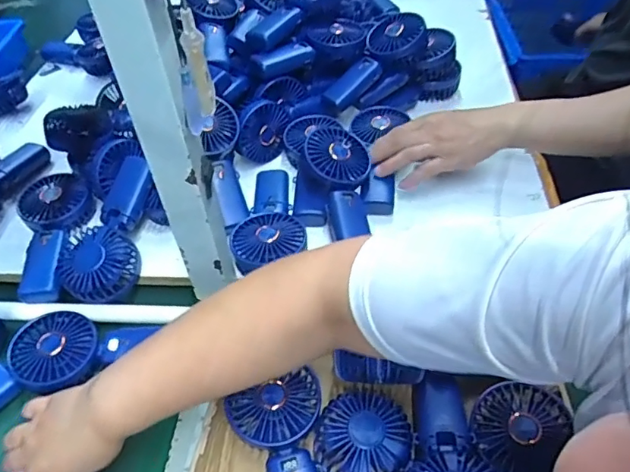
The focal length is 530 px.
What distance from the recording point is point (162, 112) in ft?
1.32

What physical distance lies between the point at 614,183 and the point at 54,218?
75.7 cm

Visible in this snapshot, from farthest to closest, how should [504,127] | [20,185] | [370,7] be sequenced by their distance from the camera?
[370,7]
[20,185]
[504,127]

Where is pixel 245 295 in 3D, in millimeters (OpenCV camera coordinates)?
(-52, 45, 398)

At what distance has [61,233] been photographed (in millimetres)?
630

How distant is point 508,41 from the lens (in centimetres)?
134.2

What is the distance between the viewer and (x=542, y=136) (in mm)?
648

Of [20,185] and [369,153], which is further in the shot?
[20,185]

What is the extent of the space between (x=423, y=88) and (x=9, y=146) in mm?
660

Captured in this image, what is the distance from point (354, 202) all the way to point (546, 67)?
90.5cm

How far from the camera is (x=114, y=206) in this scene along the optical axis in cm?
62.1

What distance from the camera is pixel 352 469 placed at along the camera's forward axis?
45.4 centimetres

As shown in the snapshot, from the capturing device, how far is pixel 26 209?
65.3cm

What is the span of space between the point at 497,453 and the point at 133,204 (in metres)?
0.46

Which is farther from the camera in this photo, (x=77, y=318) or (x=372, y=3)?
(x=372, y=3)

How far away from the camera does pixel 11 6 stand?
1.25 metres

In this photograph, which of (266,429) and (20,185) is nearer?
(266,429)

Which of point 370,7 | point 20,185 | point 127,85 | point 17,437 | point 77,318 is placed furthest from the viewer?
point 370,7

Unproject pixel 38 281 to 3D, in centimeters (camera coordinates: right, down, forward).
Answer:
(-31.2, 5.1, 59.5)

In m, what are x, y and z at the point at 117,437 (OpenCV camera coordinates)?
(-0.159, 0.162, 0.425)

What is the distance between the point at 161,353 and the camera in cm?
40.5

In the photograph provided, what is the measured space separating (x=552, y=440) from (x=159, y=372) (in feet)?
1.06

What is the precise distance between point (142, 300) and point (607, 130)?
0.59 m
